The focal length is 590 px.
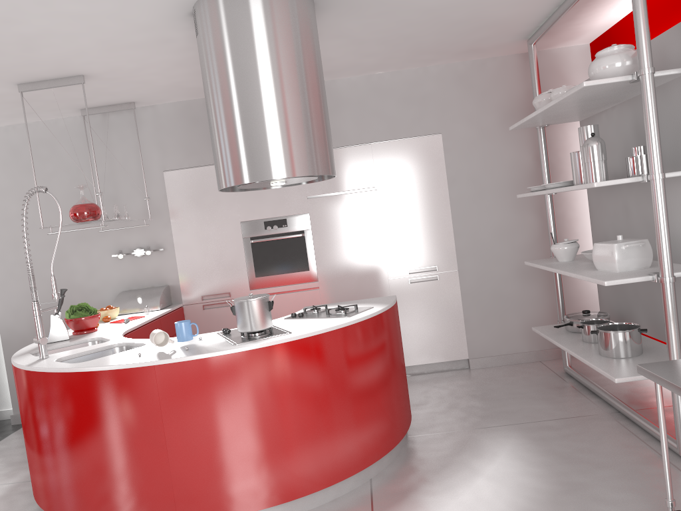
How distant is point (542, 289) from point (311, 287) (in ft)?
6.47

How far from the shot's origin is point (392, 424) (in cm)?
335

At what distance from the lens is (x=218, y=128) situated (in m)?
2.99

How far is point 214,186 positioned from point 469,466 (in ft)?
10.2

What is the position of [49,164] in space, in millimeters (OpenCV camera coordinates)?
(-2513, -790, 5093)

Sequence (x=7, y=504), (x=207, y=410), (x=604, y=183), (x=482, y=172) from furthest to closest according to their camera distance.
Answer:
(x=482, y=172) > (x=7, y=504) > (x=604, y=183) > (x=207, y=410)

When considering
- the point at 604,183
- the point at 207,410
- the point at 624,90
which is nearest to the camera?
the point at 207,410

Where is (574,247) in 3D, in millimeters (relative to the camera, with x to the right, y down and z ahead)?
(1613, -53, 4058)

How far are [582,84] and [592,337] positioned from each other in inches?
65.6

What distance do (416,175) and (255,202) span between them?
140 cm

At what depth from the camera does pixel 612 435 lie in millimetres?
3351

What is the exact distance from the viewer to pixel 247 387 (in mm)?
2779

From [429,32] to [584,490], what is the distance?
2.96m

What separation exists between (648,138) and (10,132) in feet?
16.1

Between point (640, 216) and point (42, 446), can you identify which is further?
point (640, 216)

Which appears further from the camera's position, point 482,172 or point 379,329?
point 482,172

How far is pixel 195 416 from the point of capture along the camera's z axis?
274 centimetres

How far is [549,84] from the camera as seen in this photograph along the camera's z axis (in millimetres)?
4929

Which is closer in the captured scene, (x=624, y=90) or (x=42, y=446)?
(x=42, y=446)

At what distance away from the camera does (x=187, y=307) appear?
5.13m

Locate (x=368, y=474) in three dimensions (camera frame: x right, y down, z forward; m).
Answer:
(0.15, 1.18, 3.19)

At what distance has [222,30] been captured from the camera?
2884 mm

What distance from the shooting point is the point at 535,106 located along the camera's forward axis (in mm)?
4158
